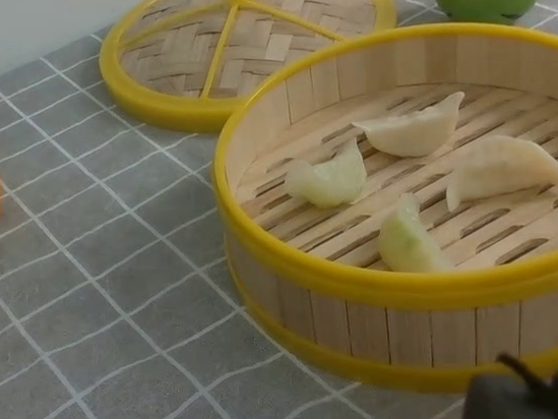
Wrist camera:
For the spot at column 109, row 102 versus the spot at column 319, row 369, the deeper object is the spot at column 109, row 102.
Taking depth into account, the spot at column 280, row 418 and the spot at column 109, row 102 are 32 centimetres apart.
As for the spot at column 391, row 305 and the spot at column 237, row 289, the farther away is the spot at column 237, row 289.
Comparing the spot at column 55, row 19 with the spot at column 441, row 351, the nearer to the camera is the spot at column 441, row 351.
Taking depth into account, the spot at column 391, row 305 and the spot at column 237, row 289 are 11 centimetres apart.
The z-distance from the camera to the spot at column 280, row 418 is 41 centimetres.
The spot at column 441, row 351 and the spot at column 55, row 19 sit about 46 centimetres from each other.
